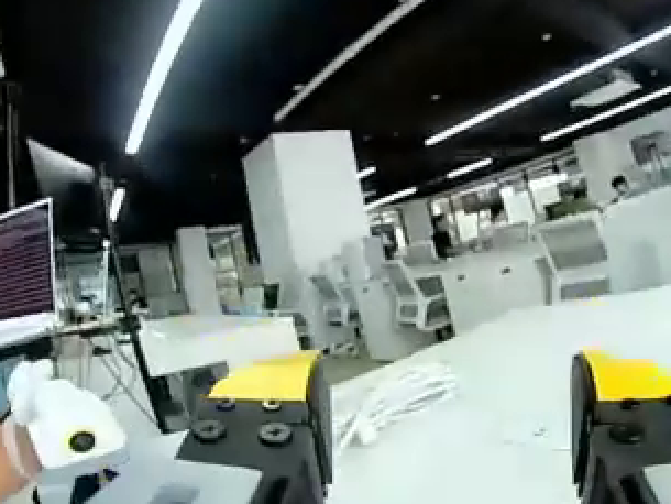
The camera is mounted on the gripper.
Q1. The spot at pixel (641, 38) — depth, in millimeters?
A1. Close to 3500 mm.

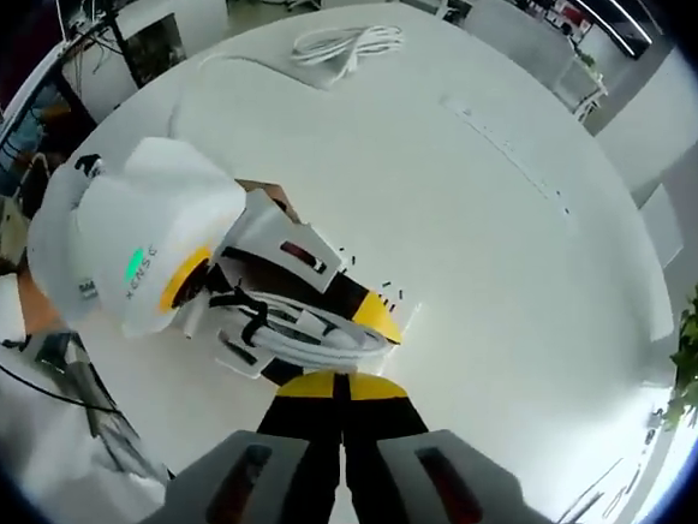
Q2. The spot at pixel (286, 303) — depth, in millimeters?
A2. Close to 133 mm.

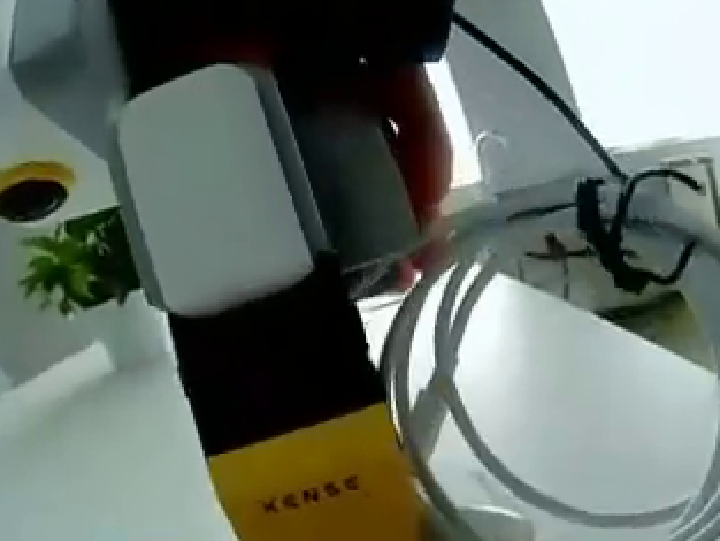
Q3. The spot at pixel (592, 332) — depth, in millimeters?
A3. Close to 353 mm.

